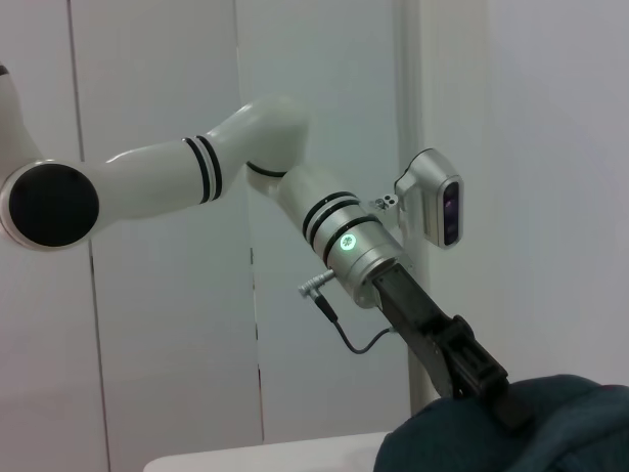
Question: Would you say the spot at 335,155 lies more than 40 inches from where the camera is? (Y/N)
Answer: Y

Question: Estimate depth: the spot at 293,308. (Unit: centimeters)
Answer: approximately 152.2 centimeters

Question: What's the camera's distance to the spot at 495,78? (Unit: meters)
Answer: approximately 1.032 meters

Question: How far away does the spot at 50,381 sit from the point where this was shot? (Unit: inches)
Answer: approximately 60.0 inches

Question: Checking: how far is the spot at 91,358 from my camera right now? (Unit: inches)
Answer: approximately 60.1 inches

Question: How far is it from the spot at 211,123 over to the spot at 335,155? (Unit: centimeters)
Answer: approximately 31.5 centimeters

